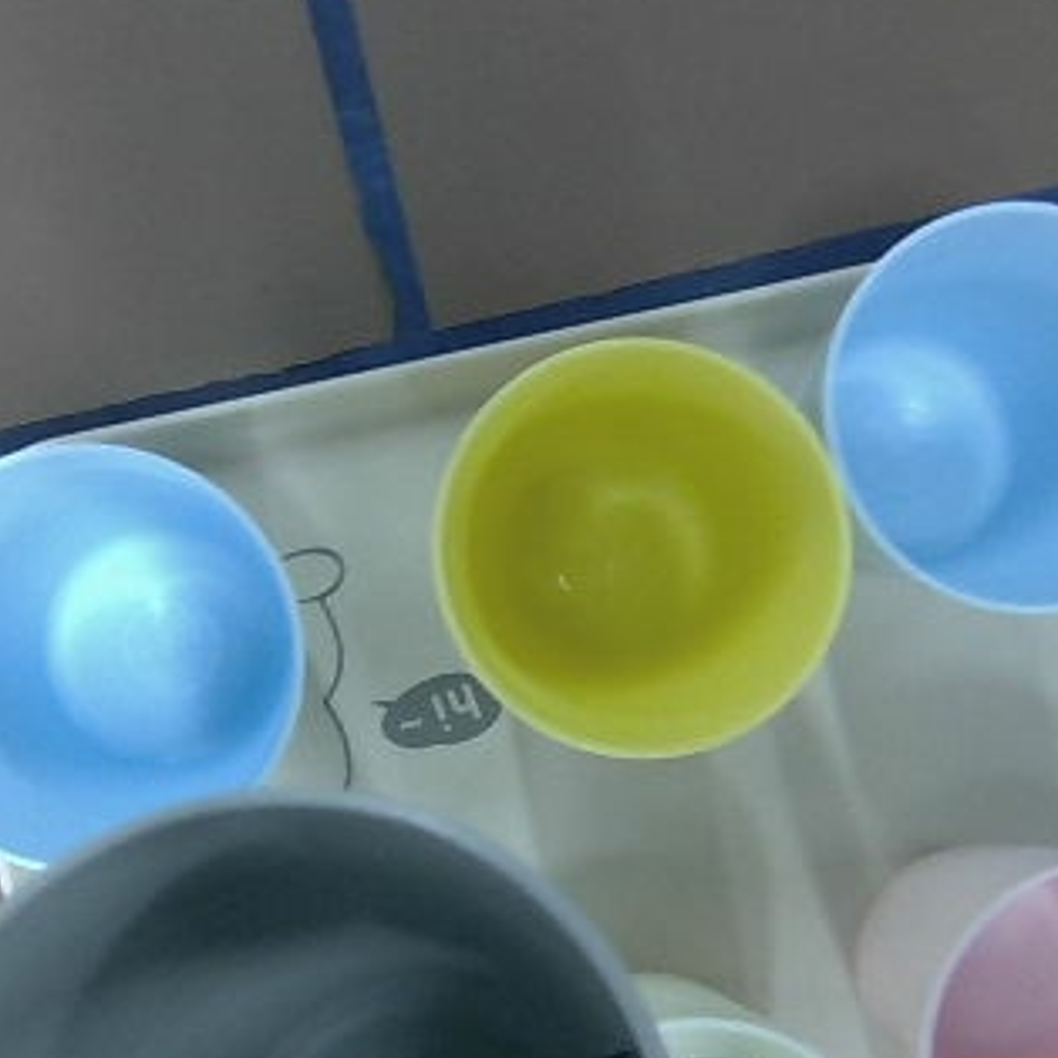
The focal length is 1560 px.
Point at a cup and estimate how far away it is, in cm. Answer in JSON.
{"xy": [641, 513], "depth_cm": 35.4}
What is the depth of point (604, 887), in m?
0.361
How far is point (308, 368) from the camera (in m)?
0.360
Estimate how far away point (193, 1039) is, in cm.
19.1
